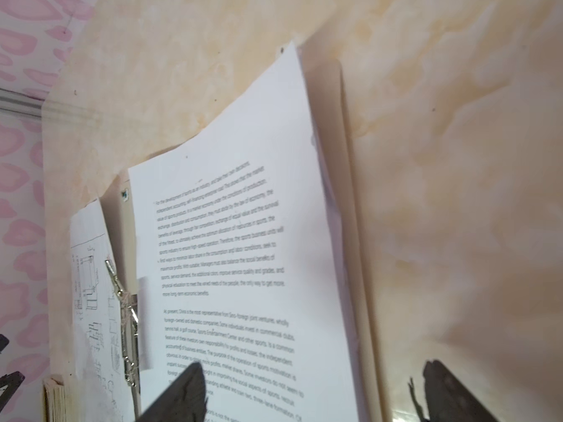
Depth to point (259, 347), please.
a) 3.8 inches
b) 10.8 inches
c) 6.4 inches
c
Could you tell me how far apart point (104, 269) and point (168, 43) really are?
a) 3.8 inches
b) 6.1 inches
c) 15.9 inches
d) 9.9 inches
d
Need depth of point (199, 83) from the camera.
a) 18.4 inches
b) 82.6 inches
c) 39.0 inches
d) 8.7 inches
d
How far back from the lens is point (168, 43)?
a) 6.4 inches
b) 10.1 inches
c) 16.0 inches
b
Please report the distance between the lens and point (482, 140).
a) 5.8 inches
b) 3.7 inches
b
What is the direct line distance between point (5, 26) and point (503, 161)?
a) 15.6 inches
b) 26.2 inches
b
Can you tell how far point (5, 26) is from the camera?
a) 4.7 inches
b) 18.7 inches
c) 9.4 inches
b
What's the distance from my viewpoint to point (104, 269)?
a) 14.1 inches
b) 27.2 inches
a
